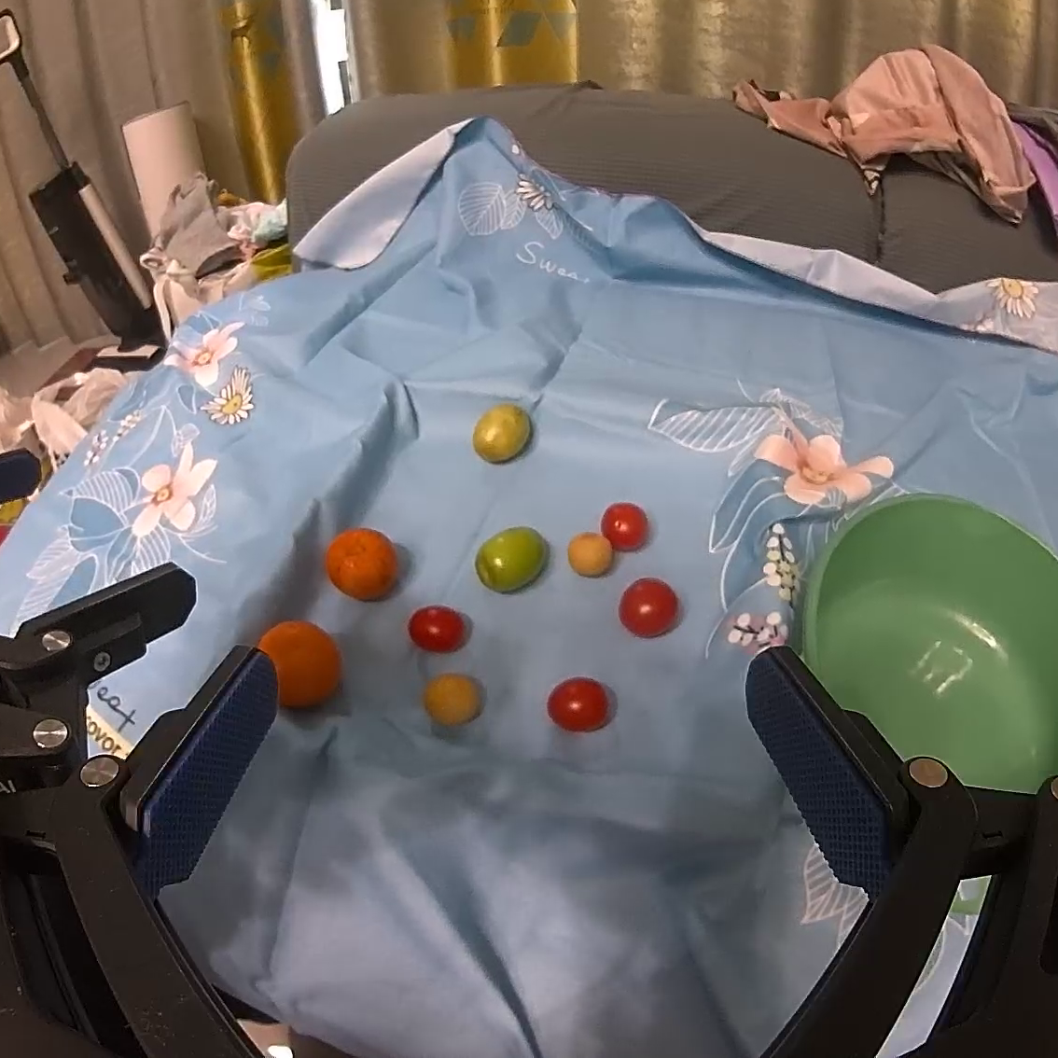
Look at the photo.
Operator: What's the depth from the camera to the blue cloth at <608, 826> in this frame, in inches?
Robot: I'd estimate 8.6 inches.
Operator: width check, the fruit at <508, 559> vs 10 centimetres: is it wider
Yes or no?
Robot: no
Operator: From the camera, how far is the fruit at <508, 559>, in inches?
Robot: The depth is 12.2 inches.
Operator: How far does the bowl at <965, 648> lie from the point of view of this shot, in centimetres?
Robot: Depth: 25.3 centimetres.
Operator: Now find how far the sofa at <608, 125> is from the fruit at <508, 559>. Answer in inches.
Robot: Around 20.8 inches.
